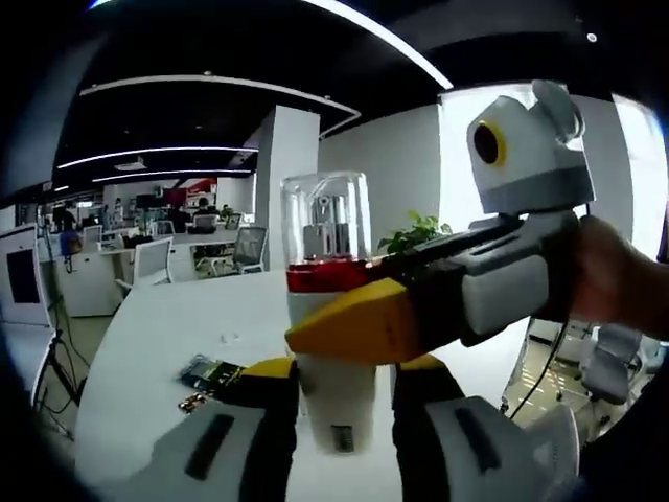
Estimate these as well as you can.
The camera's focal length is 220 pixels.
Q: Between the tall white pump bottle near (326, 246) and the surface at (277, 163), how far is it? Tell me briefly.
A: Straight-line distance, the surface at (277, 163) to the tall white pump bottle near (326, 246): 3.02 metres.
Q: Between the green packet near (212, 370) and the surface at (167, 356), how far is it? Tell me briefly.
A: Straight-line distance, the surface at (167, 356) to the green packet near (212, 370): 0.16 metres.
Q: Between the surface at (390, 397) and the surface at (395, 155), how far is it? Tell me briefly.
A: Straight-line distance, the surface at (395, 155) to the surface at (390, 397): 3.01 metres.
Q: Between the surface at (437, 133) and the surface at (443, 90), how far is it? Tell me briefly.
A: Straight-line distance, the surface at (443, 90) to the surface at (437, 133): 0.65 metres.
Q: The surface at (437, 133) — depth? Tell me briefly.
A: Measured from the camera, the surface at (437, 133) is 2.26 metres away.
Q: Depth estimate for the green packet near (212, 370), please. Tell me briefly.
A: The camera is separated from the green packet near (212, 370) by 0.39 metres.
Q: depth from camera for the tall white pump bottle near (326, 246)
Tell me briefly.
A: The z-distance from the camera to the tall white pump bottle near (326, 246) is 0.09 metres.
Q: More than 0.9 metres between the camera and the surface at (390, 397)? Return a boolean.
A: false
